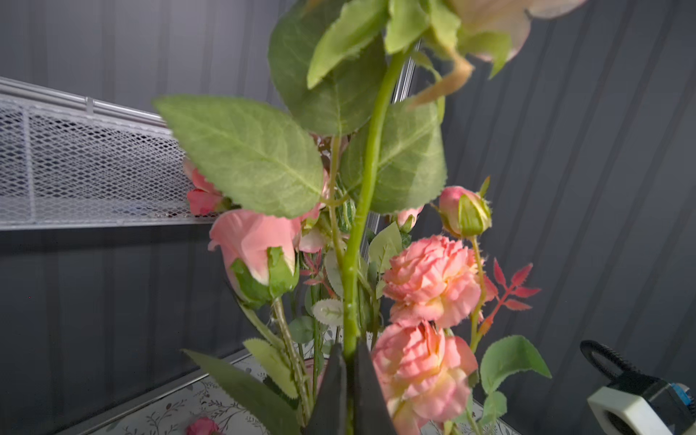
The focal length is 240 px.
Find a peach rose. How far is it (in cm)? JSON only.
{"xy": [433, 289], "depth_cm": 15.1}
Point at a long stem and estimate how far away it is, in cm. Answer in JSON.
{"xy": [472, 239], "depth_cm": 15.7}
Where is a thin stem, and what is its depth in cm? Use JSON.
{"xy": [349, 275], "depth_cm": 8.7}
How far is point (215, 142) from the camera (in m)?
0.069
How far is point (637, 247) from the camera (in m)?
0.461
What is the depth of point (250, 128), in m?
0.071
